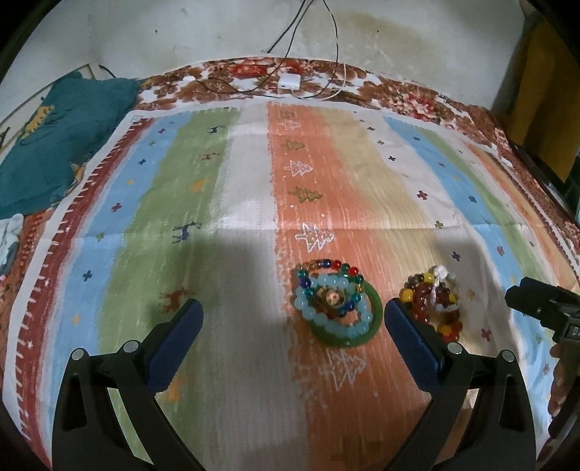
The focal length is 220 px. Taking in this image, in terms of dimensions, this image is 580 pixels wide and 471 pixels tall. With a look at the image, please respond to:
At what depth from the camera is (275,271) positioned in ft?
0.694

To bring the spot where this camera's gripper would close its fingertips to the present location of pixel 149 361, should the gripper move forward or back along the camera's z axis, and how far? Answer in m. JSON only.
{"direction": "back", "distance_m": 0.076}

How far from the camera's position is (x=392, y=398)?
14.0 cm

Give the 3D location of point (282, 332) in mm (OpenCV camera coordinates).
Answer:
(-10, 78, 175)

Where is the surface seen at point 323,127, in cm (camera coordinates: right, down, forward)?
(6.1, -23.3, 41.9)

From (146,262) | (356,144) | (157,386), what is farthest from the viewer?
(356,144)

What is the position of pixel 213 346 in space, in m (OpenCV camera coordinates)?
(-0.066, 0.087, 0.159)

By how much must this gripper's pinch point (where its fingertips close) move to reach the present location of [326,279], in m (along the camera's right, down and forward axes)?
(0.030, 0.001, 0.069)

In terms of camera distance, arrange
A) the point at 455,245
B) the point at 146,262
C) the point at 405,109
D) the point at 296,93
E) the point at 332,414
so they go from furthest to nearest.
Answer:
the point at 405,109
the point at 296,93
the point at 455,245
the point at 146,262
the point at 332,414

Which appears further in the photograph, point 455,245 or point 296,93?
point 296,93

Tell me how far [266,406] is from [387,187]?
0.321m

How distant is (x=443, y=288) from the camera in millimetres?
211

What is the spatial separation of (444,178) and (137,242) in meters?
0.523

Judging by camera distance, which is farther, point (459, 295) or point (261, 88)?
point (261, 88)

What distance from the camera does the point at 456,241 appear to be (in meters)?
0.258

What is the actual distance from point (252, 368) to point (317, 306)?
2.96 inches

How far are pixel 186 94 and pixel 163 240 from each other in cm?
56.1

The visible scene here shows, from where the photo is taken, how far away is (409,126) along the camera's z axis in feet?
1.706

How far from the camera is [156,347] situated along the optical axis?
6.2 cm

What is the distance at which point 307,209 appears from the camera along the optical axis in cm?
26.6

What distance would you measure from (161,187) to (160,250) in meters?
0.115

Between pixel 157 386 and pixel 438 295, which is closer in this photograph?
pixel 157 386

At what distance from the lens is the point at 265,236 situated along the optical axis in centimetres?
23.6

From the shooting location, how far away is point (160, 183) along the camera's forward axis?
0.906ft

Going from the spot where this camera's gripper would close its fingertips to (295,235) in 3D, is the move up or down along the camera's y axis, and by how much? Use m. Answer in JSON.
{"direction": "up", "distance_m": 0.039}

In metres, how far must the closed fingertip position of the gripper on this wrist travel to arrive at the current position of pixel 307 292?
0.057

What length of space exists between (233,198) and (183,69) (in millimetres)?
767
